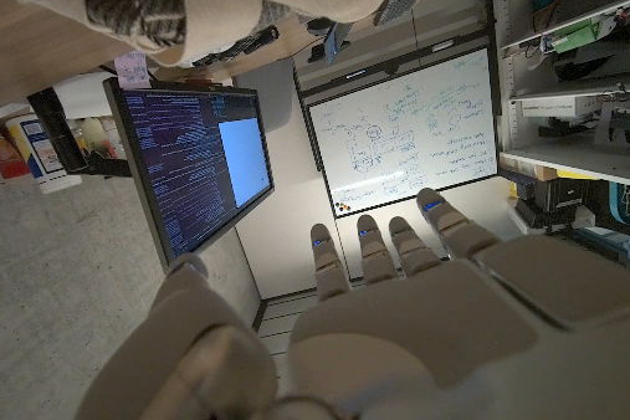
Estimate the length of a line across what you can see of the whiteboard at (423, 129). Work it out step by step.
True span ≈ 113.5 cm
Edges: (322, 157), (491, 111)
Span in the image = √((491 - 322)² + (157 - 111)²) = 175 px
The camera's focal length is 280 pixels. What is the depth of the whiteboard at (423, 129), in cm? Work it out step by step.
Depth = focal length · true span / span in the image = 280 · 113.5 / 175 = 181.6 cm
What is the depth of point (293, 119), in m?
2.13
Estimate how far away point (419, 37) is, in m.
1.77
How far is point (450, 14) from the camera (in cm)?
171.3
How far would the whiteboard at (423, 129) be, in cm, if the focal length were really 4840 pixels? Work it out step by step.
Depth = focal length · true span / span in the image = 4840 · 113.5 / 175 = 3139.1 cm
